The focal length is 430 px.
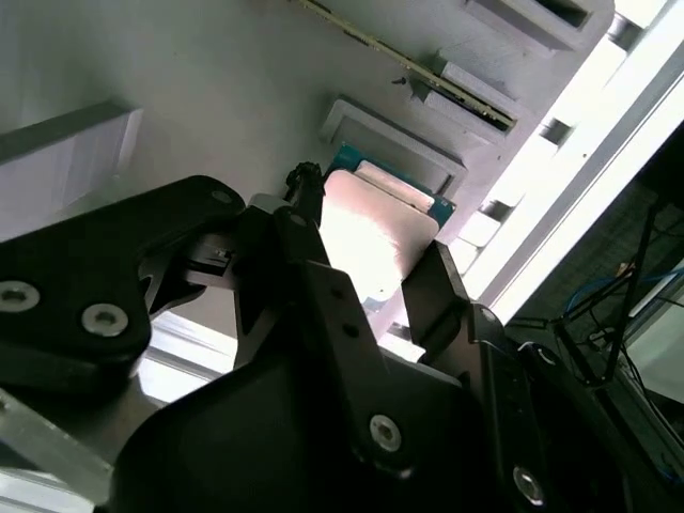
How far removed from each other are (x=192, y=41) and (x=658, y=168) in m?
1.15

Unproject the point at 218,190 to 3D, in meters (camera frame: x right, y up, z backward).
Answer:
(-0.033, 0.017, -0.114)

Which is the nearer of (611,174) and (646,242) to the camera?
(611,174)

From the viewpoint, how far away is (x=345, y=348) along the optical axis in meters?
0.08

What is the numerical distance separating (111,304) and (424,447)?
5.8 centimetres

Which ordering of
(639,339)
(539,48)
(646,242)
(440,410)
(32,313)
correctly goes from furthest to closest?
(639,339)
(646,242)
(539,48)
(440,410)
(32,313)

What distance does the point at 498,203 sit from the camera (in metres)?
0.19

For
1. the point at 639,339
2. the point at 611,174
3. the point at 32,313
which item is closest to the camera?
the point at 32,313

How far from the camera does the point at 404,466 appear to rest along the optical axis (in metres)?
0.06

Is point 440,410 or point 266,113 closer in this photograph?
point 440,410

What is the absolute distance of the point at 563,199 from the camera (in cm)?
18.8

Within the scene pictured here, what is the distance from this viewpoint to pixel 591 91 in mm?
164

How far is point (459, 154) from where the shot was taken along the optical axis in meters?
0.17

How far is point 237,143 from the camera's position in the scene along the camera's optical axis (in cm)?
17.4

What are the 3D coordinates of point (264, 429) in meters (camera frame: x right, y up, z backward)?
(-0.012, -0.027, -0.065)

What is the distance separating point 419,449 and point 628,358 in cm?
124.2

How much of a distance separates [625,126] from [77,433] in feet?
0.67

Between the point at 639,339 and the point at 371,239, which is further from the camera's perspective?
the point at 639,339

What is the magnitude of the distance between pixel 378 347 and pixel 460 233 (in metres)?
0.13

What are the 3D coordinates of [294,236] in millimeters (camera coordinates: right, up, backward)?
(-12, 4, -107)

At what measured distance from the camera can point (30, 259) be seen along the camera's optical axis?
7.1 centimetres

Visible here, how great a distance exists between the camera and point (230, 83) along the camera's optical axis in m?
0.16

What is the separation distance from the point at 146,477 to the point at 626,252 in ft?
4.30
